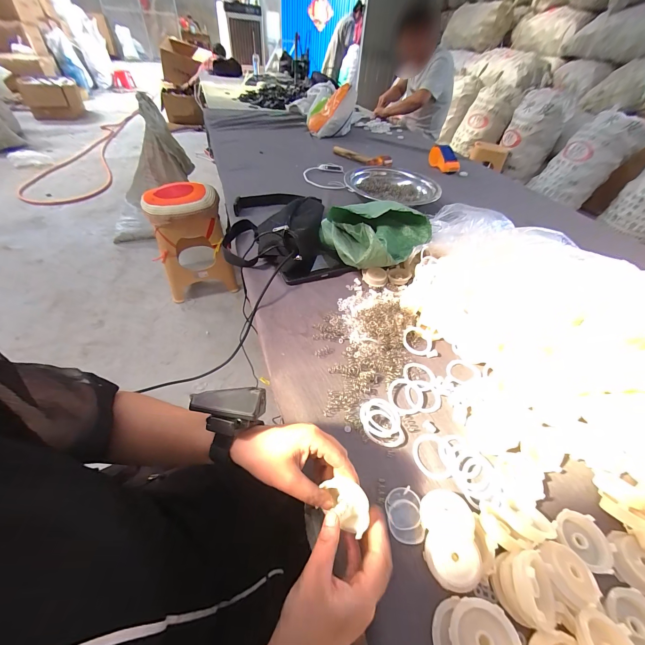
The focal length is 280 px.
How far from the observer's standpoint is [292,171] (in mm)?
1096

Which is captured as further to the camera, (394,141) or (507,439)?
(394,141)

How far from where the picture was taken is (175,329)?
1400 millimetres

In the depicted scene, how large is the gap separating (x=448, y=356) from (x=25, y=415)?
0.528m

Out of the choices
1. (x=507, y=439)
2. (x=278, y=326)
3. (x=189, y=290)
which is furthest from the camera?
(x=189, y=290)

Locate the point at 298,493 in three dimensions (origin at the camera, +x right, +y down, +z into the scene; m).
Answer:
(-0.023, 0.159, 0.260)

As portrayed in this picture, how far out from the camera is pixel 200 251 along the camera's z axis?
1726 mm

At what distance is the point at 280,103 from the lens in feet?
6.586

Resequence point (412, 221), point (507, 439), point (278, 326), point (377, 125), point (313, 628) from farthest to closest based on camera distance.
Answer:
1. point (377, 125)
2. point (412, 221)
3. point (278, 326)
4. point (507, 439)
5. point (313, 628)

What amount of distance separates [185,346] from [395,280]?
1.127 m

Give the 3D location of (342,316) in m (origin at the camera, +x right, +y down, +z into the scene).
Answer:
(0.038, -0.012, 0.539)

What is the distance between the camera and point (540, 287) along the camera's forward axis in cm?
49.9

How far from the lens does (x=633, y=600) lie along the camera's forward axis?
0.911 feet

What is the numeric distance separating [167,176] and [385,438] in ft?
6.950

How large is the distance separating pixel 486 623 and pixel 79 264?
2300 millimetres

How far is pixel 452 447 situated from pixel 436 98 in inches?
92.27

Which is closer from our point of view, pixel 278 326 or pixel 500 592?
pixel 500 592

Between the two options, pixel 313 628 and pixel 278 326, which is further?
pixel 278 326

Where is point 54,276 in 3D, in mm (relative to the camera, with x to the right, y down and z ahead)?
(-1609, -278, 1677)

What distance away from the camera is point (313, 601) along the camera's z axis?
21.8cm

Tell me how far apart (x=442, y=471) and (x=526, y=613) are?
13.0cm

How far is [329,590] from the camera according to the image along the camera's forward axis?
0.223m

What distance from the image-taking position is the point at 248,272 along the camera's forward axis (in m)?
0.625
